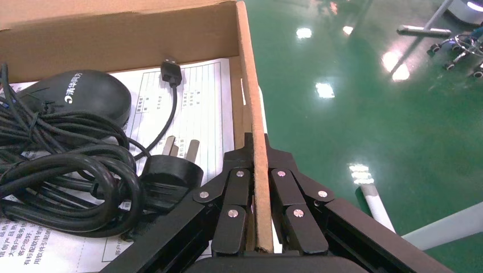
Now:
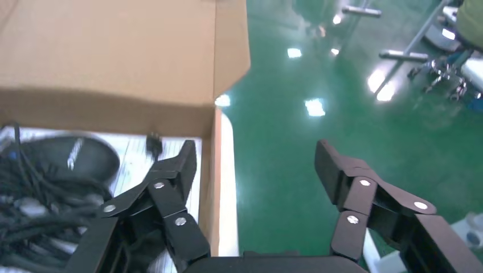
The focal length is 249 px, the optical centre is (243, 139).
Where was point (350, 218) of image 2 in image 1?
on the gripper
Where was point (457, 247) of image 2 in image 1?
on the gripper
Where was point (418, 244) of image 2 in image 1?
on the gripper
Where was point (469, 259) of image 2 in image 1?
on the gripper
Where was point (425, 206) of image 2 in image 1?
on the gripper
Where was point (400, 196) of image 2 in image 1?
on the gripper
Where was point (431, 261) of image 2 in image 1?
on the gripper
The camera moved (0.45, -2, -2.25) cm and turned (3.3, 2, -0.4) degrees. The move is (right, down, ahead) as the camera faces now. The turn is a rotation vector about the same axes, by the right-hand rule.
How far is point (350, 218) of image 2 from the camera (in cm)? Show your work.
In image 1: it moves with the camera, so can't triangulate
Estimated depth ≈ 8.4 cm
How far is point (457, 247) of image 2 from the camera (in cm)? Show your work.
In image 1: it moves with the camera, so can't triangulate
Estimated depth ≈ 7.3 cm
